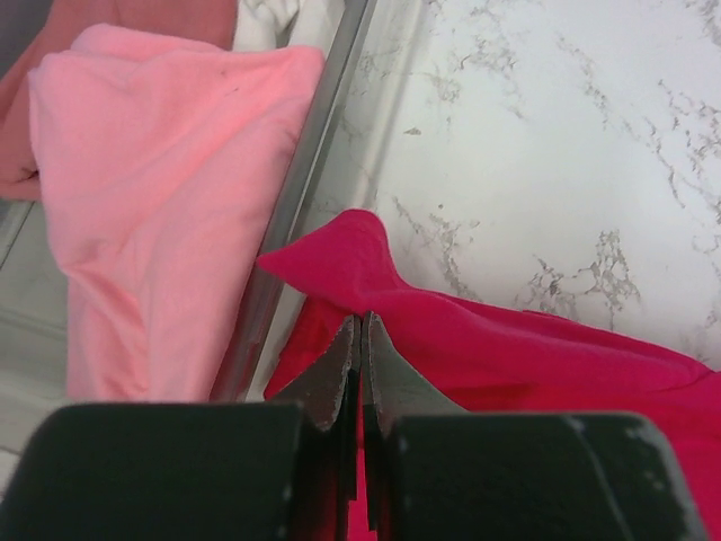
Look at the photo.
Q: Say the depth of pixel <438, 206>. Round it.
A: Roughly 12 inches from the viewpoint.
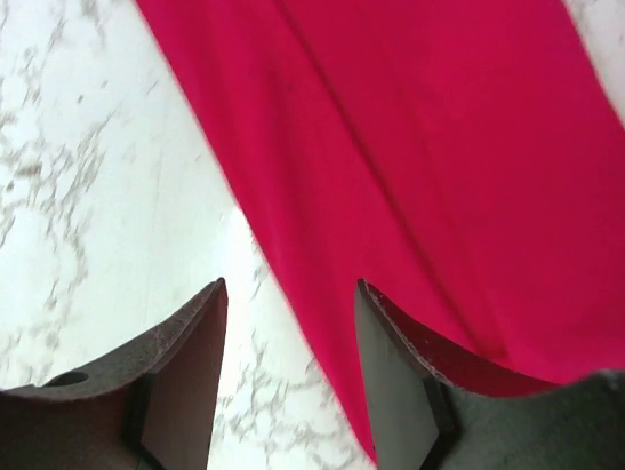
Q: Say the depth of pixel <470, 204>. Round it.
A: Roughly 11 inches from the viewpoint.
